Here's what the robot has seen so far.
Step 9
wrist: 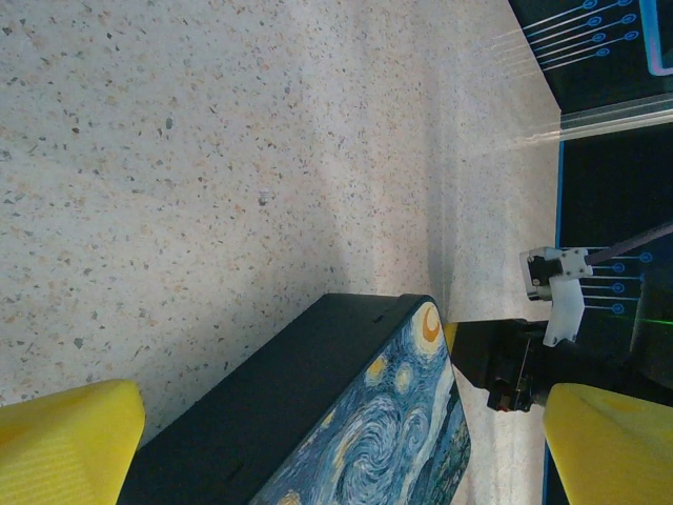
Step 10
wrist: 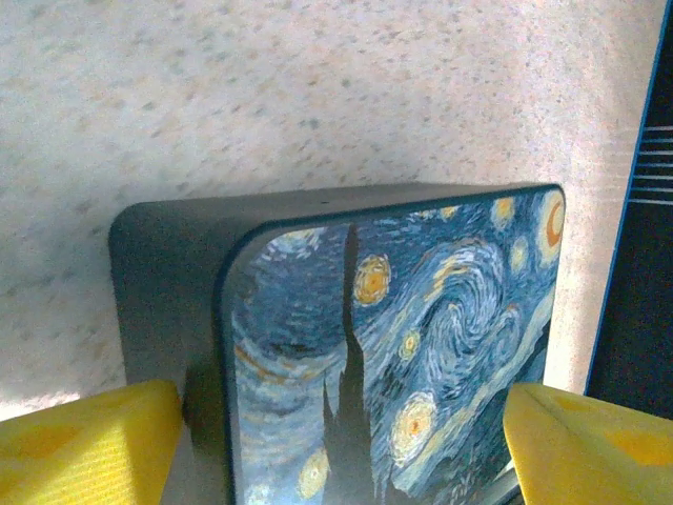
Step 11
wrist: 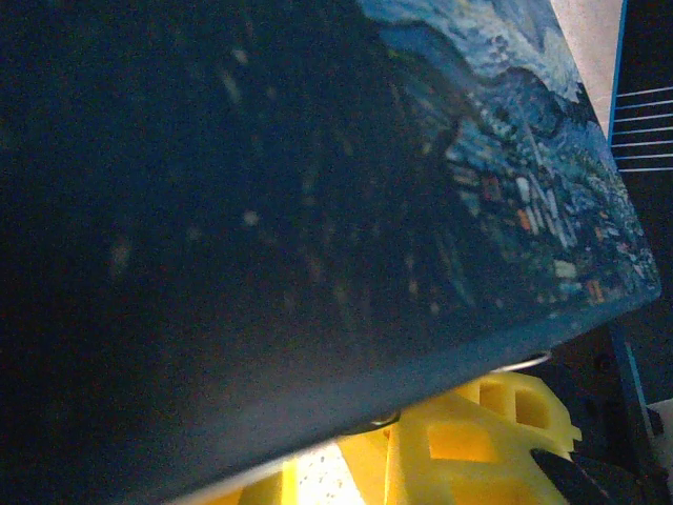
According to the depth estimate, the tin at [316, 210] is 4 cm from the camera.
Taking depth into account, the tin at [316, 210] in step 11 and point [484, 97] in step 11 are 4 cm apart.
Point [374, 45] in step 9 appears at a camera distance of 32 cm.
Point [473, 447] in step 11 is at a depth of 6 cm.
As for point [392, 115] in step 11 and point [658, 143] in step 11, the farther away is point [658, 143] in step 11.
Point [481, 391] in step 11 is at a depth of 12 cm.
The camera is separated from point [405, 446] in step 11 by 6 cm.
